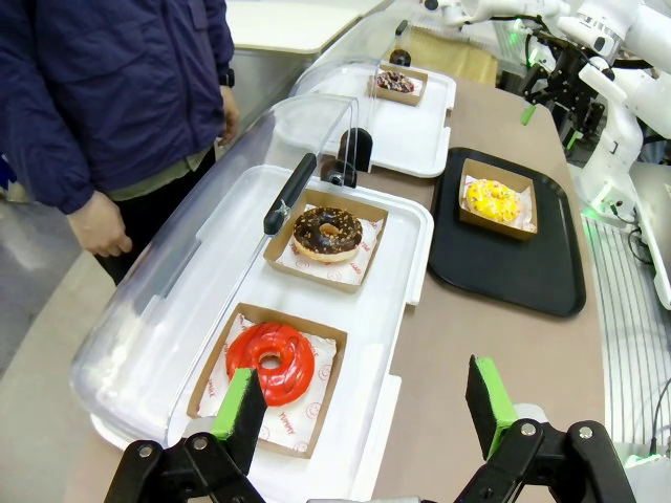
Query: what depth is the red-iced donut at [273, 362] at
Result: 15.4 in.
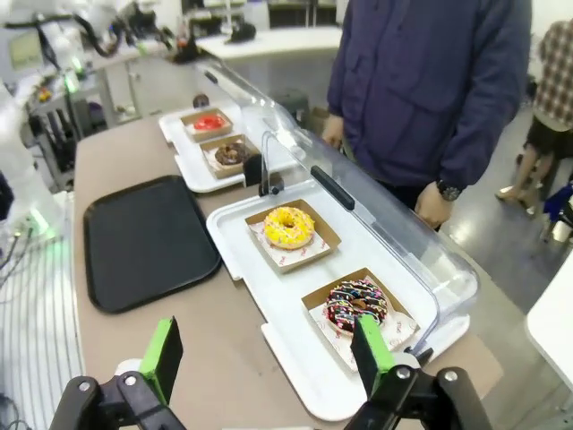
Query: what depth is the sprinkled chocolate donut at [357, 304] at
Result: 18.5 in.
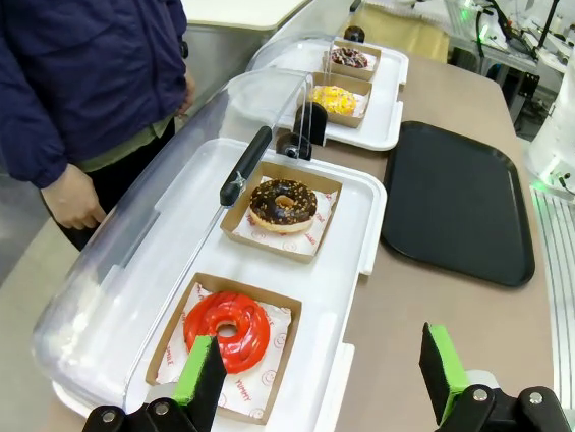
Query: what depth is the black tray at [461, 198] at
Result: 22.9 in.
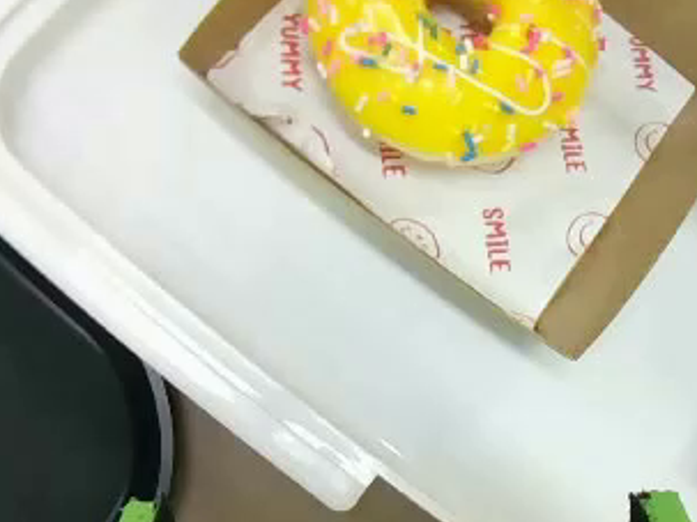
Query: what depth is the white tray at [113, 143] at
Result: 9.6 in.
